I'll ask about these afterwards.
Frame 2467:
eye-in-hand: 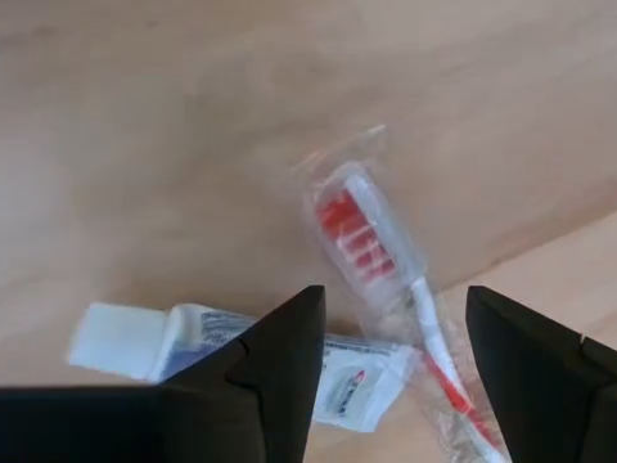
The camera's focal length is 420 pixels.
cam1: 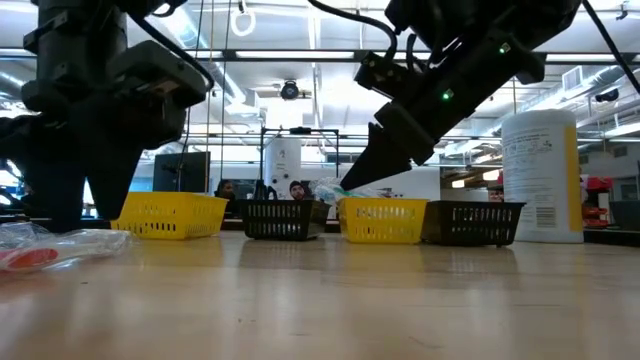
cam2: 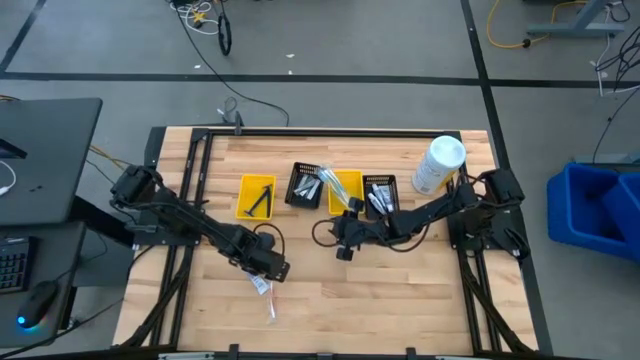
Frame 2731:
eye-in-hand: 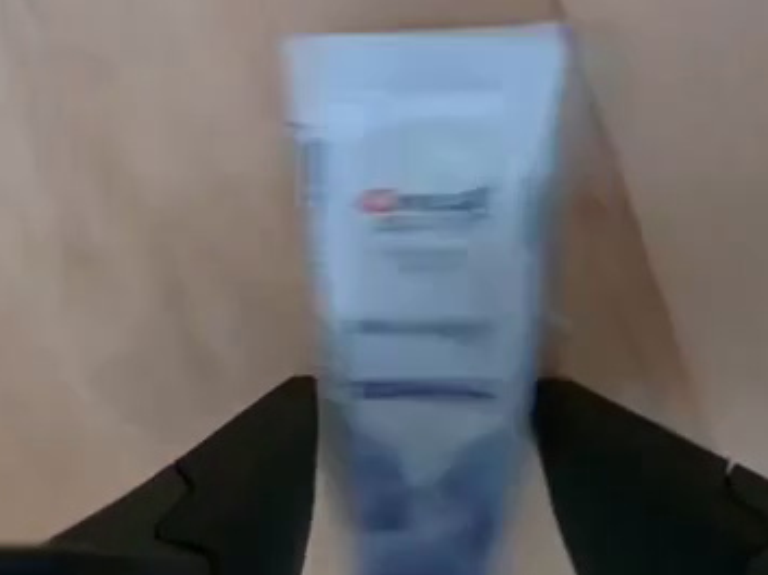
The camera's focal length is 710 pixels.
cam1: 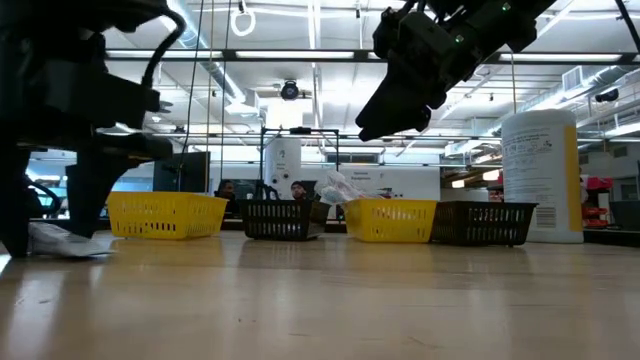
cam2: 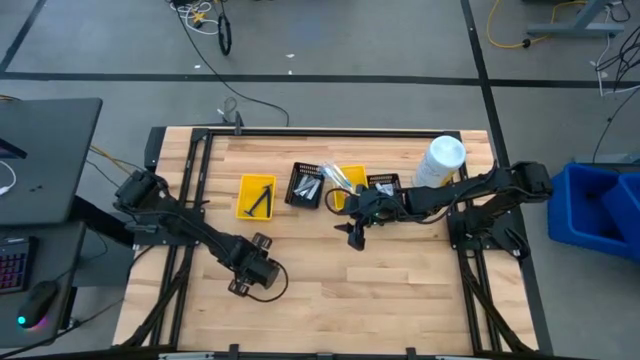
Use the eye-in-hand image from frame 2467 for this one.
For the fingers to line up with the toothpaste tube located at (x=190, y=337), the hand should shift 2 inches left.
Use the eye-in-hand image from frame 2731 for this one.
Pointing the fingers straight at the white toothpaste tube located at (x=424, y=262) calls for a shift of 0 inches left and 1 inch up.
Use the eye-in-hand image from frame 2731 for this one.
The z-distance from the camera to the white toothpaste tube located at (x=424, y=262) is 4 inches.
